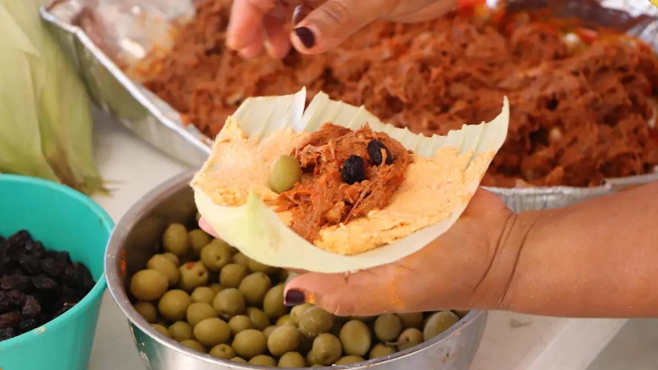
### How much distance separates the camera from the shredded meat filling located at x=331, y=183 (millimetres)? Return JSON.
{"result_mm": 525}

